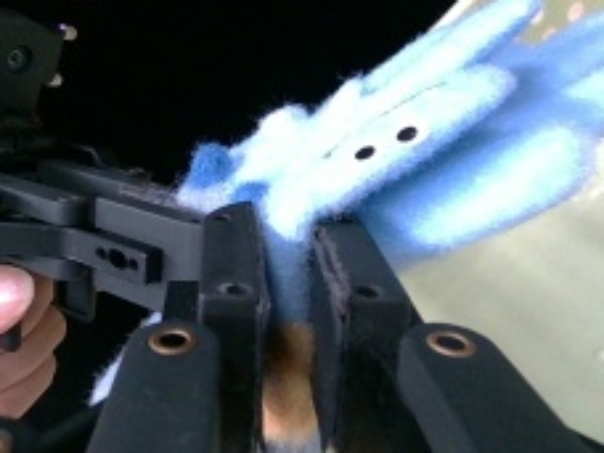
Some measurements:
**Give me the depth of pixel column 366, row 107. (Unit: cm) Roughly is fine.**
~9 cm

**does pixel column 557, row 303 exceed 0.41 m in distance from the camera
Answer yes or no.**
no

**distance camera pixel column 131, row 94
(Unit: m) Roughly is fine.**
~0.80 m

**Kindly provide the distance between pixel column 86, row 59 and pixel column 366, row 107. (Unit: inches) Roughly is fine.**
~30 in

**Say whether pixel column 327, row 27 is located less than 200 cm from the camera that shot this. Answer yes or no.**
yes

